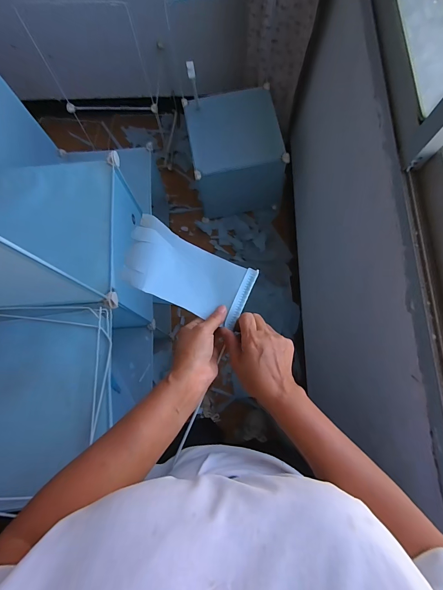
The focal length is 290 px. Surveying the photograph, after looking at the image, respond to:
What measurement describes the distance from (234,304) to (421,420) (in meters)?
0.373

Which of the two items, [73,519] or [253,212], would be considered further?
[253,212]

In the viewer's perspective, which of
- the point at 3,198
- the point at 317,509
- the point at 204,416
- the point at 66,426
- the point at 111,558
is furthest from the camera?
the point at 204,416

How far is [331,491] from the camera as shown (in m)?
0.226

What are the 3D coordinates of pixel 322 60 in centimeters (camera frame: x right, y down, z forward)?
(33.1, -76.7, 95.2)

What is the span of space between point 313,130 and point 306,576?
4.060ft

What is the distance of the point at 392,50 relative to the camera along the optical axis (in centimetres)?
56.8

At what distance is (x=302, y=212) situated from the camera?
1.245 m

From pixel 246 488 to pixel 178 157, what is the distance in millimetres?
1614

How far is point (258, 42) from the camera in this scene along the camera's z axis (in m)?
1.059

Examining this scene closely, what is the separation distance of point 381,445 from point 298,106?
126.4 centimetres

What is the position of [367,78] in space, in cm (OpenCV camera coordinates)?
(32.8, -48.6, 65.4)

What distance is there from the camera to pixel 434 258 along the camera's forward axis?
51.0 centimetres

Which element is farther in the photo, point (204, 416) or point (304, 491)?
point (204, 416)

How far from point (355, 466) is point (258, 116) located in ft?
4.097

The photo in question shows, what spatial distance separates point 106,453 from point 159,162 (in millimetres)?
1506

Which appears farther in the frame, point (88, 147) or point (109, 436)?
point (88, 147)

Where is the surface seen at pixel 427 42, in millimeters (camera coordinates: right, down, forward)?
(460, -565, 653)

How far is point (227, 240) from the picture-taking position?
1430 mm

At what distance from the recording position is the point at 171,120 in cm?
161.4

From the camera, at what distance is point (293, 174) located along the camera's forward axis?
54.35 inches

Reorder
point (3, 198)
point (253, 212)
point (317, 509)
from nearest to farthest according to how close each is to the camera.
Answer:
point (317, 509) → point (3, 198) → point (253, 212)

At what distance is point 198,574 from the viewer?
17.2 centimetres
